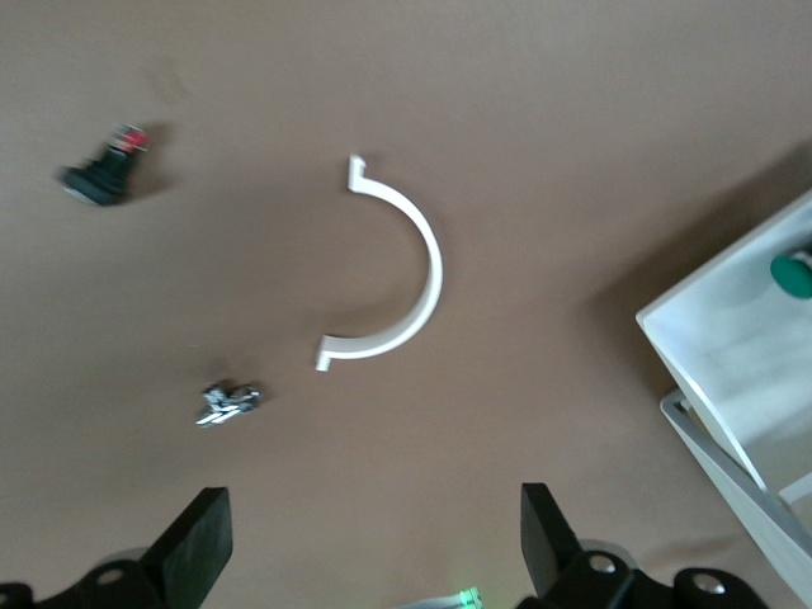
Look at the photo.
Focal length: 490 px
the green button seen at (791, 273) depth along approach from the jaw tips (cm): 24
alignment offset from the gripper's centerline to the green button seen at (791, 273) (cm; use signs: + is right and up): 32, 7
